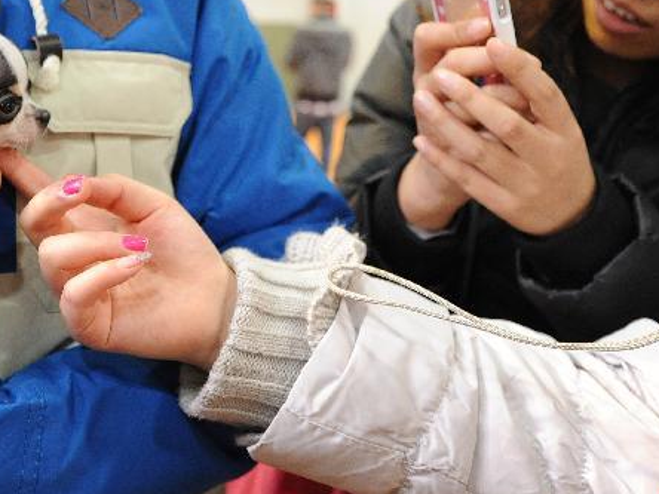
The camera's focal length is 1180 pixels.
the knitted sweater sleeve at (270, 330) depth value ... 62.6 cm.
